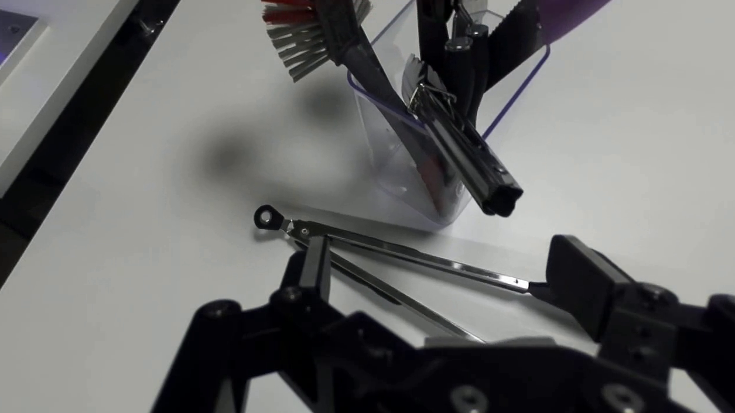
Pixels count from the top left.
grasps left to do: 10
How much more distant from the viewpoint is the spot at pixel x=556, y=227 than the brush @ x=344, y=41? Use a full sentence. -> Subtracting the depth of the brush @ x=344, y=41 from that of the spot at pixel x=556, y=227 gives 14.1 cm.
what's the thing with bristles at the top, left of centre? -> a brush
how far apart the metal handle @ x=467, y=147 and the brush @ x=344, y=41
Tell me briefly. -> Straight-line distance, the metal handle @ x=467, y=147 to the brush @ x=344, y=41: 10.6 cm.
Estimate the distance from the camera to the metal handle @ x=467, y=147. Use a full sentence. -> The distance between the lens and the metal handle @ x=467, y=147 is 19.8 cm.
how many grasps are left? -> 10 grasps
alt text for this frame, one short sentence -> A robot gripper over a white table with metal tongs and a clear container of kitchen utensils.
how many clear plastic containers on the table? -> one
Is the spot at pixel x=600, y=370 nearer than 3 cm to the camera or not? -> No
